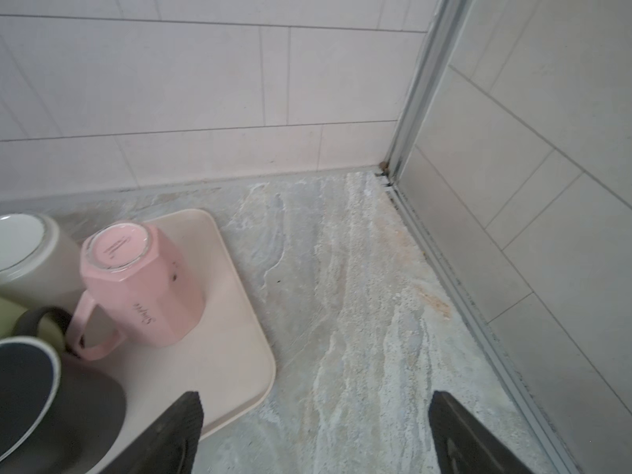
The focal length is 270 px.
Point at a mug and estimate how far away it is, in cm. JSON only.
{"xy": [138, 279], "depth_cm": 22.0}
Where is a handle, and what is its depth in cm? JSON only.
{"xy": [94, 352], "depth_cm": 25.7}
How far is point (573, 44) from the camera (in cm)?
24.6
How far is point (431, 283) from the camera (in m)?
0.380
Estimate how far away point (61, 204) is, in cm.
41.2
